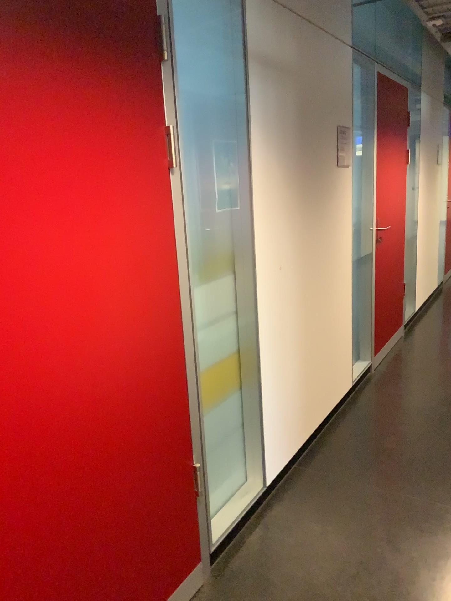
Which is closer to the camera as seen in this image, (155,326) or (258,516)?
(155,326)

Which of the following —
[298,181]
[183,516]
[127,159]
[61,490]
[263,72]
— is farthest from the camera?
[298,181]

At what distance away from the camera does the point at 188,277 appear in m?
1.76

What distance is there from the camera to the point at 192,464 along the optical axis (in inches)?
69.5

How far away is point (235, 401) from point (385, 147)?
2.39 metres

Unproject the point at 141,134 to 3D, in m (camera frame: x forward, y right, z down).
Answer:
(1.42, -0.24, -0.46)

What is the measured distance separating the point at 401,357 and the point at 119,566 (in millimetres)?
3097

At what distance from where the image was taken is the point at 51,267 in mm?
1187

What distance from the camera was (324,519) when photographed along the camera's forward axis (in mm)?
2148

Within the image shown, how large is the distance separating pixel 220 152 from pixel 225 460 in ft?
4.23

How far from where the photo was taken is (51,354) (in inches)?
47.4

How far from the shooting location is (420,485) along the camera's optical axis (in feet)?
7.63

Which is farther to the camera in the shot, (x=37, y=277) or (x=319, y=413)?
(x=319, y=413)

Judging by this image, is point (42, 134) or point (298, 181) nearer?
point (42, 134)

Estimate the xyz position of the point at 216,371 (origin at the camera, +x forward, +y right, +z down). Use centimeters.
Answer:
(210, -4, 32)

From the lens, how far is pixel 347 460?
2584 millimetres

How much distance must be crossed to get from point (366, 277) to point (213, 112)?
1903 millimetres

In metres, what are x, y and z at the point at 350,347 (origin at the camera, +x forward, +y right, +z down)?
(3.23, 0.81, 0.35)

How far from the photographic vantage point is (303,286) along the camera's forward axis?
250 centimetres

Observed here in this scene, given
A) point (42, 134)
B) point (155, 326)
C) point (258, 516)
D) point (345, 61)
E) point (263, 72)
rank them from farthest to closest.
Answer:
point (345, 61), point (258, 516), point (263, 72), point (155, 326), point (42, 134)

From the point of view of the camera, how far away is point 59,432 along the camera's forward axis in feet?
4.05

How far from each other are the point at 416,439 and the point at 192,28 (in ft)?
7.54

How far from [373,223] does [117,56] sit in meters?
2.49
